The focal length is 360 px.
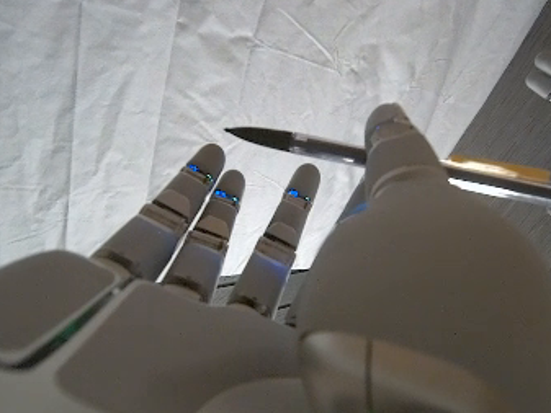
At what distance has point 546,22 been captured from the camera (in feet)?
2.812

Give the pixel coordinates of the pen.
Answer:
(304,146)

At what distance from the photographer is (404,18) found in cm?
67.0

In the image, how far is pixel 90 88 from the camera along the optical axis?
496 millimetres

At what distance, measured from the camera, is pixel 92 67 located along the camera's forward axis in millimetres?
483

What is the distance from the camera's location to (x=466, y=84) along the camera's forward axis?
0.885m

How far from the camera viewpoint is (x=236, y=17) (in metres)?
0.530

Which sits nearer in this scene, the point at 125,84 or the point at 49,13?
the point at 49,13

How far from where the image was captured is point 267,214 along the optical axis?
815mm

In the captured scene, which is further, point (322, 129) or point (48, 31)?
point (322, 129)

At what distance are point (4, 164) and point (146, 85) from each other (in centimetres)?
20.6

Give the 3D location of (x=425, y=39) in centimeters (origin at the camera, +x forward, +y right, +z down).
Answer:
(72.9, 30.9, -31.4)

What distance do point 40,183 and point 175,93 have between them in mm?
226

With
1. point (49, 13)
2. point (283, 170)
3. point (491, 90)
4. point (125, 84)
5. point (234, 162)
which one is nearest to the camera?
point (49, 13)

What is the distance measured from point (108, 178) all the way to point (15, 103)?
0.504ft

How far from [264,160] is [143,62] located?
0.903 feet

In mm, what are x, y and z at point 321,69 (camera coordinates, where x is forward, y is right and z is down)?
(649, 84, -226)

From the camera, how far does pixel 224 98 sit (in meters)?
0.598
